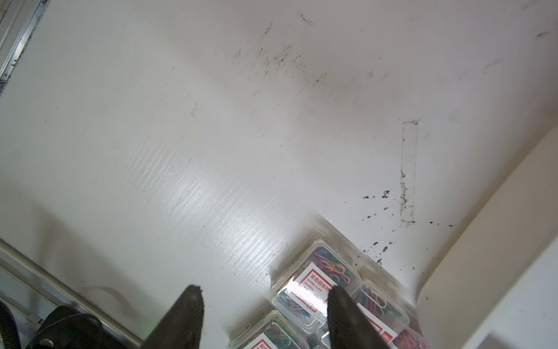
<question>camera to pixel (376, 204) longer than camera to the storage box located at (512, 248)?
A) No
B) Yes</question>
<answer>B</answer>
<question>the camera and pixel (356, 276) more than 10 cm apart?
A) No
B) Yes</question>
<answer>B</answer>
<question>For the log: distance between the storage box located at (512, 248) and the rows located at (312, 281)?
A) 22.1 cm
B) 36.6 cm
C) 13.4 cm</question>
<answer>C</answer>
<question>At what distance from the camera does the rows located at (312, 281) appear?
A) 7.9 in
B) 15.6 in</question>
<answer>A</answer>
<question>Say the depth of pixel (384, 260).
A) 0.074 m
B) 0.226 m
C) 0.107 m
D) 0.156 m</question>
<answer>B</answer>
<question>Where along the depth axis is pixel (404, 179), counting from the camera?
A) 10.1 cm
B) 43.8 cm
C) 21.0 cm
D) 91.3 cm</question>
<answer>C</answer>
